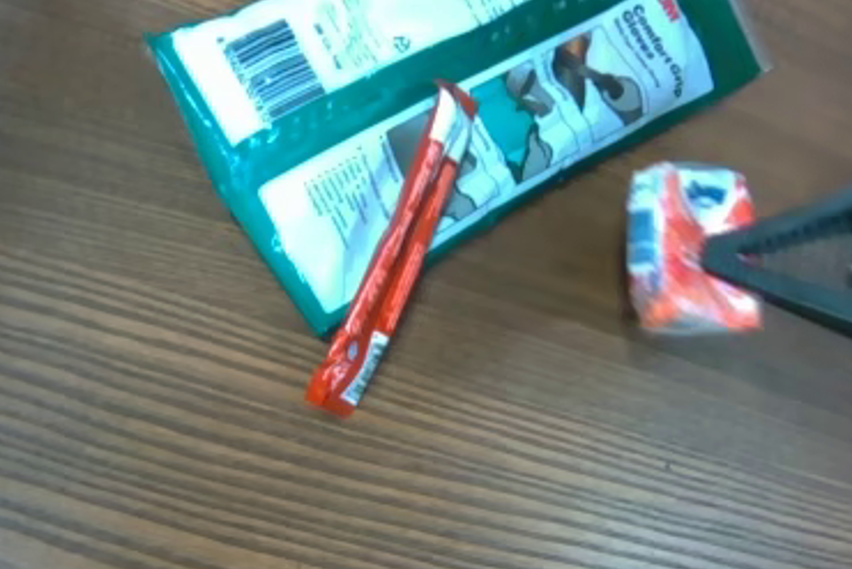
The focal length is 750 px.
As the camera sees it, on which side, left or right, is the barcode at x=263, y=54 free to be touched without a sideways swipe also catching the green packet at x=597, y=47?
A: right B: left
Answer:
B
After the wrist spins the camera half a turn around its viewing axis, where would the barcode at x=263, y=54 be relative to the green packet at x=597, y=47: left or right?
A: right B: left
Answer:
A
